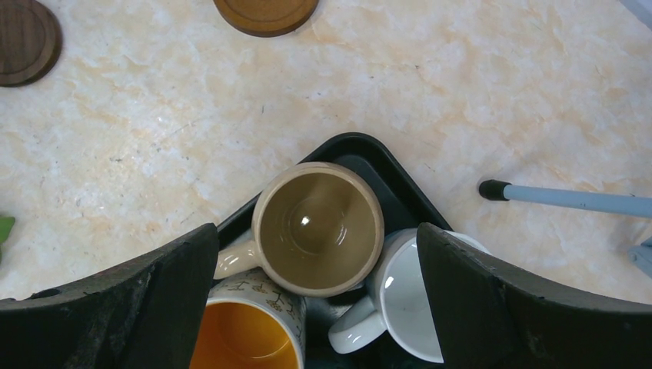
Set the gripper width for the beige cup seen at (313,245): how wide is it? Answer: 8.8 cm.
